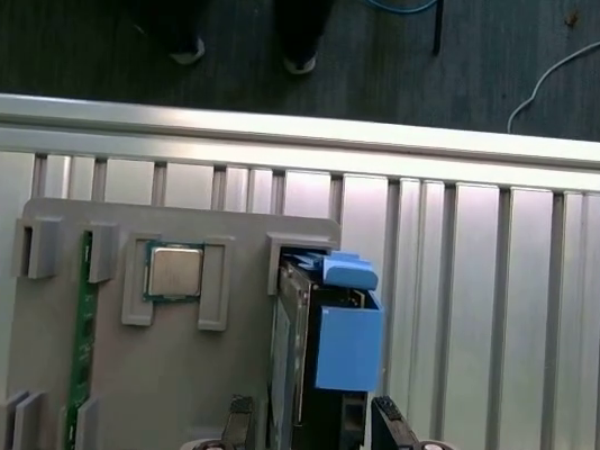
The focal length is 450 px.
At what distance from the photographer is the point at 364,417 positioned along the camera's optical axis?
148 millimetres

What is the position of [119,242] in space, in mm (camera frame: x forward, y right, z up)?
(277, -114, -11)

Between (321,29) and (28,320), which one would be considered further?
(321,29)

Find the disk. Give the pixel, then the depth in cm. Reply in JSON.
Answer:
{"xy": [335, 333], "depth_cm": 14.1}

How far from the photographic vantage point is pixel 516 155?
31.3cm

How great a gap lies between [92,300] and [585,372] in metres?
0.336

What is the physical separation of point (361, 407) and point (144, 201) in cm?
19.9

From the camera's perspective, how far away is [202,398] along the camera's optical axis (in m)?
0.283

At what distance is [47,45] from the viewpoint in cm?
104.0

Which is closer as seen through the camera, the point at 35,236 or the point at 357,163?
the point at 35,236

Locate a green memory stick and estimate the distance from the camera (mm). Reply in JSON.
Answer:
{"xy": [85, 326], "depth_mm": 263}

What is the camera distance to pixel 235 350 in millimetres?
285

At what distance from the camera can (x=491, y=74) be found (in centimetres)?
114.4

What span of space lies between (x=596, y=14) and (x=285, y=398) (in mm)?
1427

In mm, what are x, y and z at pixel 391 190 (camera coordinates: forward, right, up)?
(308, 63, 24)

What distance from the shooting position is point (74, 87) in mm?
1040

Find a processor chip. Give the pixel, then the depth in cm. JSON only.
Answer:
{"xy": [175, 273], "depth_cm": 27.4}

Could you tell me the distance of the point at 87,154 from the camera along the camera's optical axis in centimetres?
28.4

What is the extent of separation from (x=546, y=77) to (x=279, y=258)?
1176 mm

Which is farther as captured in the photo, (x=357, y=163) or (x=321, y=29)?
(x=321, y=29)
